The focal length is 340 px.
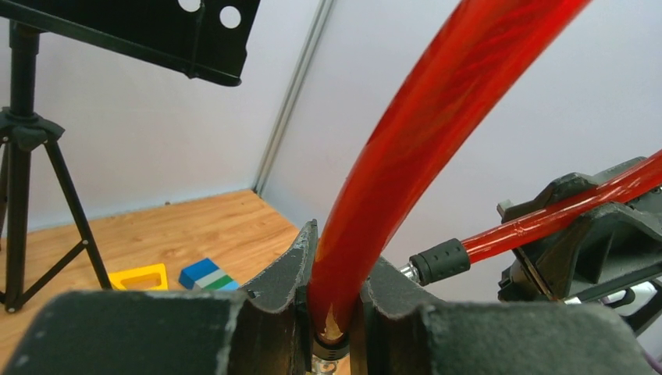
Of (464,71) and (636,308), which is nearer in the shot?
(464,71)

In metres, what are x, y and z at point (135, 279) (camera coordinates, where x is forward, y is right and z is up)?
(0.599, -0.361, -0.158)

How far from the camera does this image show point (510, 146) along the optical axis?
710 mm

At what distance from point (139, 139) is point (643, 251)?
0.79 metres

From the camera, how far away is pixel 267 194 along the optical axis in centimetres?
110.1

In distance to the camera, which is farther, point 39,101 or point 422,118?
point 39,101

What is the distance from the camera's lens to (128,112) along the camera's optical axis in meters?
0.65

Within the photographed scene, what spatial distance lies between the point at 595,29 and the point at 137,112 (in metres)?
0.88

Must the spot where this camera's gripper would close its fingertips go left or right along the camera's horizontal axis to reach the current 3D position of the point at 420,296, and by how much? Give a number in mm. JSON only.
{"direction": "right", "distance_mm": 21}

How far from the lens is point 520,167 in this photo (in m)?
0.71

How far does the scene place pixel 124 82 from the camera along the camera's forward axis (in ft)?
2.02

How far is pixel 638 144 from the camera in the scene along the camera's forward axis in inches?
23.56

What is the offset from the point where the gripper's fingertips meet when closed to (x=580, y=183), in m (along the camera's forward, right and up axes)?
(0.011, 0.118, 0.021)

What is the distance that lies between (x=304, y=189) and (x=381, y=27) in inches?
19.18

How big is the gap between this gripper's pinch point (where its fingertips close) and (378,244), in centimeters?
8.1

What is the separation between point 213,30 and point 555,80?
631 mm

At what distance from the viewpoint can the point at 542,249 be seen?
0.20m

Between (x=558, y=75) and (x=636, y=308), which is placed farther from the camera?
(x=558, y=75)

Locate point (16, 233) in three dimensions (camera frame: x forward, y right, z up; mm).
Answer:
(422, -405, -53)

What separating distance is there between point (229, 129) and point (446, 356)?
91.2cm

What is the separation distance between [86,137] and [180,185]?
0.850 ft

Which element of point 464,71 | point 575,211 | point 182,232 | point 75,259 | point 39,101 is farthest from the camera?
point 182,232

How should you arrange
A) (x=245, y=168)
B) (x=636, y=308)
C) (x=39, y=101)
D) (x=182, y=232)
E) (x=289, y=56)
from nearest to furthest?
(x=636, y=308)
(x=39, y=101)
(x=182, y=232)
(x=289, y=56)
(x=245, y=168)

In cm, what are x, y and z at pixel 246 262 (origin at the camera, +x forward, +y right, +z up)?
(76.9, -20.7, -16.2)

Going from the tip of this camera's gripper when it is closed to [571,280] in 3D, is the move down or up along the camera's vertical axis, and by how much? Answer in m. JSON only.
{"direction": "down", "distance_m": 0.032}

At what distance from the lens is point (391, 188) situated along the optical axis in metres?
0.06

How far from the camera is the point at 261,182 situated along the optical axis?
1.09 m
